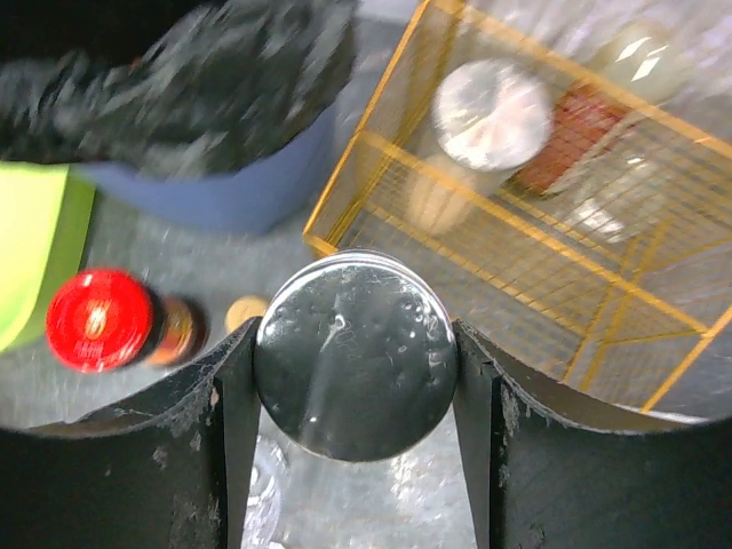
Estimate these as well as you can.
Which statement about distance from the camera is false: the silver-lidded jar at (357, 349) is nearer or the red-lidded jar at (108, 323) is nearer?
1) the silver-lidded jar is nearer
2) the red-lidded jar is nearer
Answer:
2
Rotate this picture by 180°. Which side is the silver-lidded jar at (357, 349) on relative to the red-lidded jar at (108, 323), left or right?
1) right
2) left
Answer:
2
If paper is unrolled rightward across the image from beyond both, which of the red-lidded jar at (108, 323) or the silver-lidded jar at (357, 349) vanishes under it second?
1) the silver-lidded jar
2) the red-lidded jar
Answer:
1
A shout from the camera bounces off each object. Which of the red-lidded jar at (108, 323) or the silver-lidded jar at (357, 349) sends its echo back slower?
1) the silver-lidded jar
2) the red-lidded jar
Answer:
2
